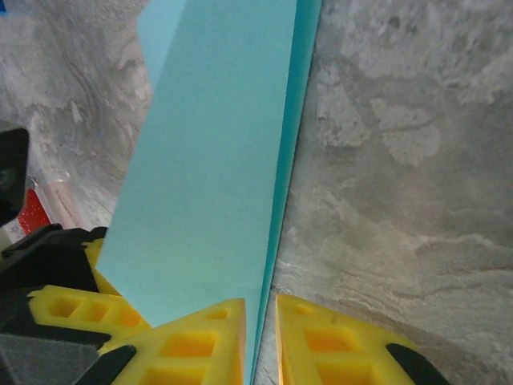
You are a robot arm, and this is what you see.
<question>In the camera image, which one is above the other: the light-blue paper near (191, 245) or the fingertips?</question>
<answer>the light-blue paper near (191, 245)</answer>
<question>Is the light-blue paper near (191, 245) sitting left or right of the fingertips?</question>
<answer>left</answer>
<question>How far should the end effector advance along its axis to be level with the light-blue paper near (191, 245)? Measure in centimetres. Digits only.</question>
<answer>2.5</answer>
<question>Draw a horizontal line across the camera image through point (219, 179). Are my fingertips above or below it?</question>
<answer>below</answer>
